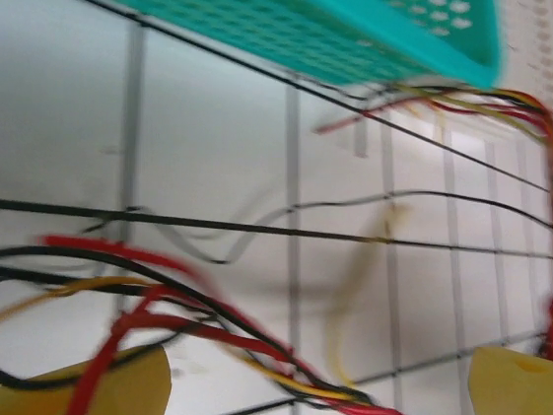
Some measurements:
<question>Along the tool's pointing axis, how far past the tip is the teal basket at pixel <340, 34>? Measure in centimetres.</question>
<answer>13.8 centimetres more.</answer>
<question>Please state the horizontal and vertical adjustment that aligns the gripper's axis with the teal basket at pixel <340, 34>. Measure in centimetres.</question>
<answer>It's 1.1 centimetres to the right and 7.1 centimetres up.</answer>
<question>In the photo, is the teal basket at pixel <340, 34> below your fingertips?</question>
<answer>No.</answer>
